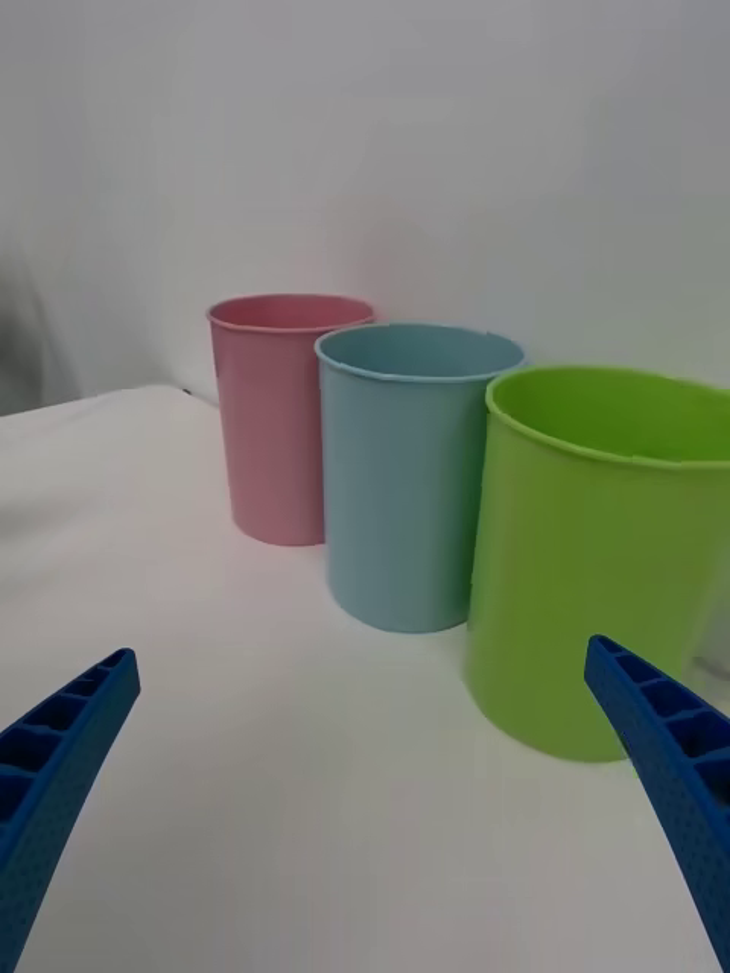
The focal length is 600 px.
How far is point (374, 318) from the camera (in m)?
0.620
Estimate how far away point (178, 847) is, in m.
0.336
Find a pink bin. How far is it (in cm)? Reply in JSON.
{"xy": [265, 362], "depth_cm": 51.6}
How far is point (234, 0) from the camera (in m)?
0.623
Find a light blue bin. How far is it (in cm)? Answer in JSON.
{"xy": [403, 434], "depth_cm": 41.1}
